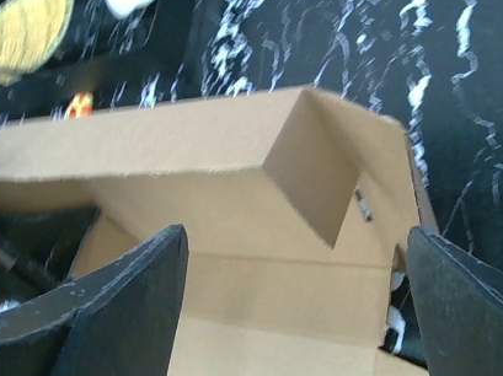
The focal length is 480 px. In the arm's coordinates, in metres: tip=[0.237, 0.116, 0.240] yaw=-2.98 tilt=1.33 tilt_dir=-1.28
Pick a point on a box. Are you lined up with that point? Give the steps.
Box: at (294, 191)
Going straight down, the gripper lands at: (454, 321)
Gap right in the picture ≈ -0.033 m
Gap up in the picture ≈ 0.044 m
Picture right, in the arm's axes = (cos(yaw), sin(yaw)) = (cos(-2.98), sin(-2.98)) = (-0.987, -0.161)
Picture up, in the arm's axes = (-sin(yaw), cos(yaw)) = (0.161, -0.987)
Move = gap right × picture right + gap up × picture up = -0.033 × (-0.987, -0.161) + 0.044 × (0.161, -0.987) = (0.040, -0.038) m
New position = tip + move = (0.237, 0.116) + (0.040, -0.038) = (0.277, 0.078) m
Length of the move = √(0.040² + (-0.038)²) = 0.055 m
Lined up (within 0.02 m)? 0.055 ≥ 0.02, so no
